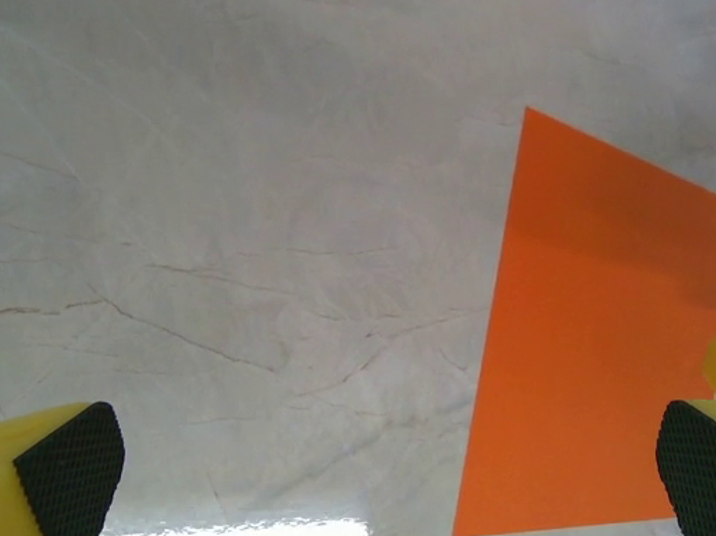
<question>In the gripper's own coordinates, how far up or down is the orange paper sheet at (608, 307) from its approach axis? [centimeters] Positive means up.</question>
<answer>-9.0</answer>
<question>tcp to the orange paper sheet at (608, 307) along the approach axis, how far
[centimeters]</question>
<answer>16.5</answer>
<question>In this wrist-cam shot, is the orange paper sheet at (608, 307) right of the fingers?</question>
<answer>Yes.</answer>
